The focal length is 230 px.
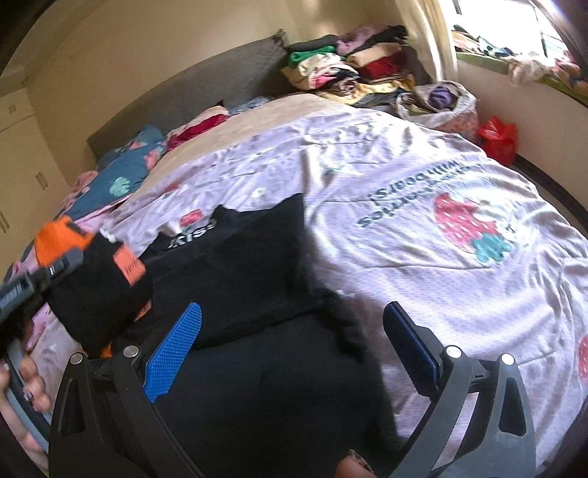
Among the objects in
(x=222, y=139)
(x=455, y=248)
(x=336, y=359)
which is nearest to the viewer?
(x=336, y=359)

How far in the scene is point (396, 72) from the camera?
3.862ft

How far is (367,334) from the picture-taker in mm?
161

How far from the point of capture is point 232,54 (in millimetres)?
1409

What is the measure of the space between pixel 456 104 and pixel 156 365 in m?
1.56

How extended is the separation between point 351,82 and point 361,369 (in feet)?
5.29

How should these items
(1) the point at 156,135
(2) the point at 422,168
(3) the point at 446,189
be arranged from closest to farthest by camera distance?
(3) the point at 446,189 < (2) the point at 422,168 < (1) the point at 156,135

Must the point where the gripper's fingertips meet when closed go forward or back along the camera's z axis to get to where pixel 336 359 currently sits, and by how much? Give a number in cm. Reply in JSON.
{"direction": "forward", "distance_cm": 2.3}

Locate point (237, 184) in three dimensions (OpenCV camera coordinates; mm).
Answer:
(-119, -123, 466)

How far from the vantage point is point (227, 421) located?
132 mm

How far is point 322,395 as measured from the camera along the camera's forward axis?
0.13m

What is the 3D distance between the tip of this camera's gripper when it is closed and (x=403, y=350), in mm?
68

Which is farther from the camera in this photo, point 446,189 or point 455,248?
point 446,189

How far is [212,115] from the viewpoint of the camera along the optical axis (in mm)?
1488

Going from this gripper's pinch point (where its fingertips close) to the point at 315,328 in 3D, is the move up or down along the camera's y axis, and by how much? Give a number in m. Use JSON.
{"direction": "down", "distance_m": 0.037}

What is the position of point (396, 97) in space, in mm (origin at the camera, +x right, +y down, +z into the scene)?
(749, -1037, 1256)

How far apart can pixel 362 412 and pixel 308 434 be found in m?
0.04

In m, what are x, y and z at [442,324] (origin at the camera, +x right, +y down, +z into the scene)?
(0.122, 0.067, 0.144)

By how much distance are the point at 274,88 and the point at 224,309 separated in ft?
6.45

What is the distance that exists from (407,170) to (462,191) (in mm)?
96

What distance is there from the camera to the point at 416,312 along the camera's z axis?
158 mm

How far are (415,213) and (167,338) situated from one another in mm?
273

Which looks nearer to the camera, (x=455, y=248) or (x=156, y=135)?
(x=455, y=248)

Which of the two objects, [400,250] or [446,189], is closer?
[400,250]

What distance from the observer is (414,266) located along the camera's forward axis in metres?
0.19

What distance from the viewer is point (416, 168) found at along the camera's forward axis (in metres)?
0.30

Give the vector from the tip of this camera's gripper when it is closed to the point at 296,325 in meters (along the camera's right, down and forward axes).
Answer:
(0.003, 0.037, 0.058)
